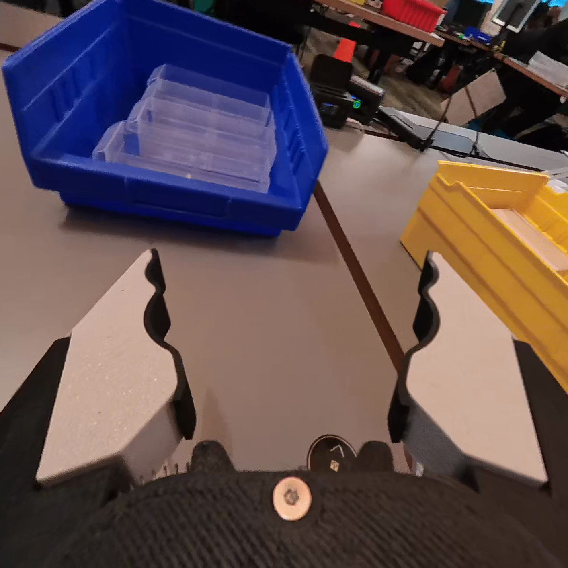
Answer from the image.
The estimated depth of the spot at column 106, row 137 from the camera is 28.3 centimeters.
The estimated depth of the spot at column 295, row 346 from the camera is 24.7 centimeters.
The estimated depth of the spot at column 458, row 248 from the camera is 31.8 centimeters.
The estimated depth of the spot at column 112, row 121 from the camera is 36.4 centimeters.
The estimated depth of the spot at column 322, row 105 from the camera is 53.4 centimeters.
